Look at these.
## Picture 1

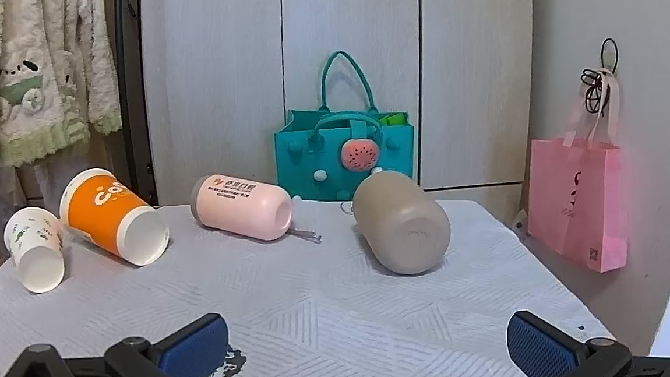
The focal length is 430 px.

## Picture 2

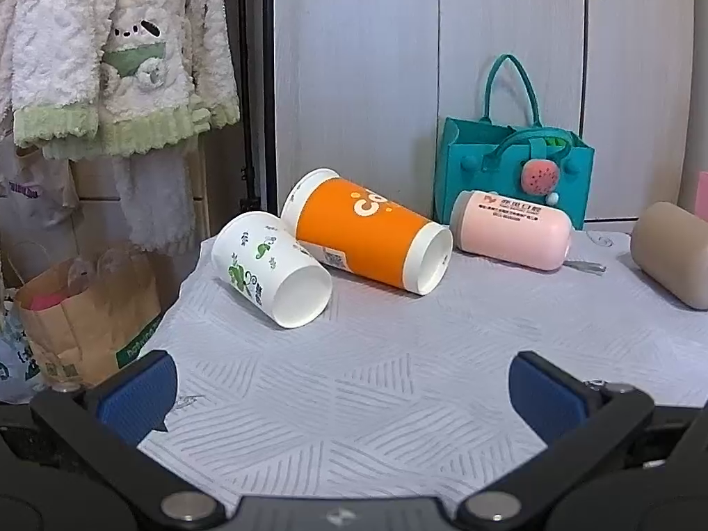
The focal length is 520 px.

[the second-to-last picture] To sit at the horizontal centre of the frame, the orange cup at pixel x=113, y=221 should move right.
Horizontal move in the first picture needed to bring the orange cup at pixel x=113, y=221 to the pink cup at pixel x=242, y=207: right.
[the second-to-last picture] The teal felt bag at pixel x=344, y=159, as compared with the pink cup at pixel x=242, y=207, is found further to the right in the image.
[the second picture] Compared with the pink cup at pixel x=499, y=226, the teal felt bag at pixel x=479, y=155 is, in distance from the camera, farther.
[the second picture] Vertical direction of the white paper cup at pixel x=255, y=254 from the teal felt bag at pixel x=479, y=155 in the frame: down
